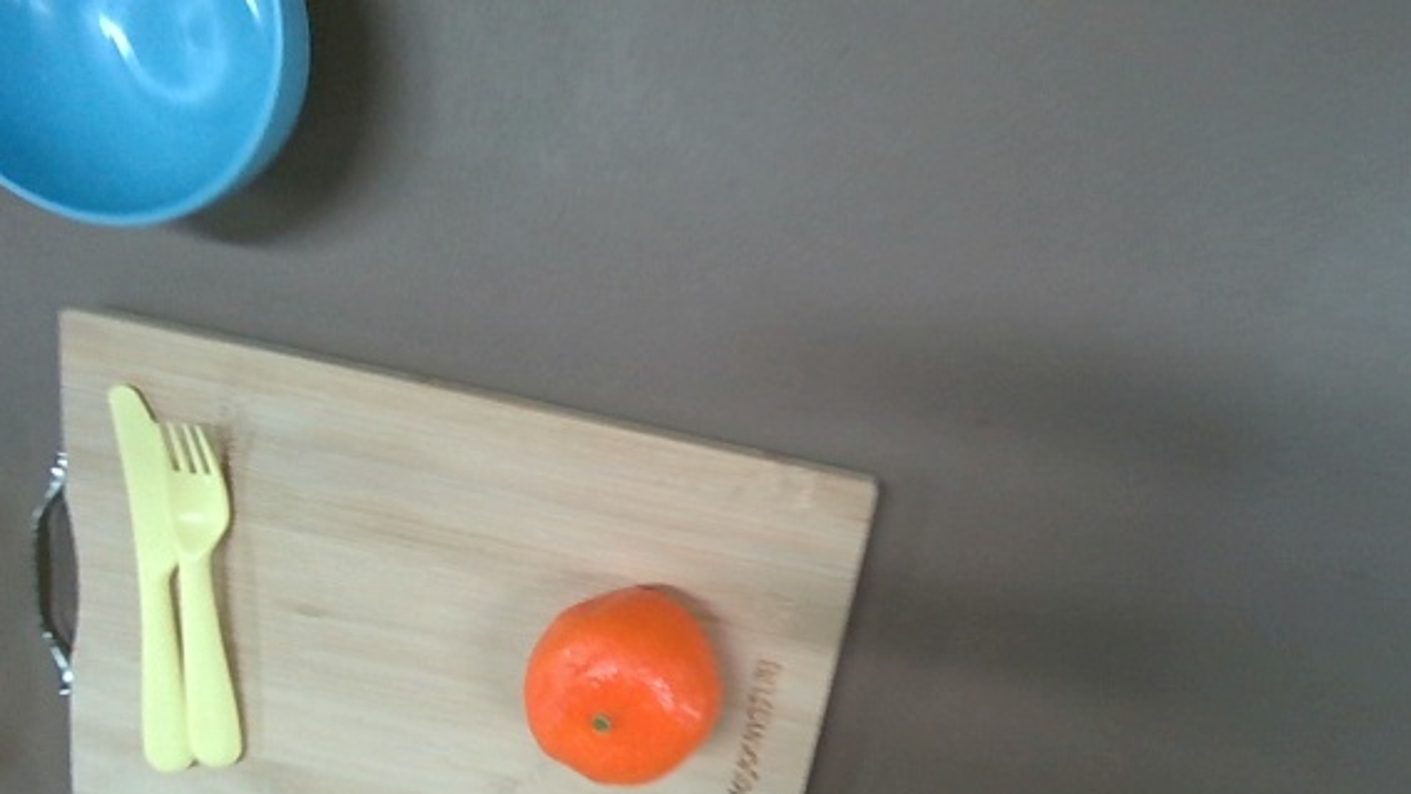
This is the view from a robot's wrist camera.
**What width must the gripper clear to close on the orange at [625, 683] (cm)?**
7.5 centimeters.

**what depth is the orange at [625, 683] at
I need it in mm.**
351 millimeters.

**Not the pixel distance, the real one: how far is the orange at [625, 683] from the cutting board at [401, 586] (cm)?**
11.7 centimeters.

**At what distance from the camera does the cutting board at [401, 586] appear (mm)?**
400 millimeters.

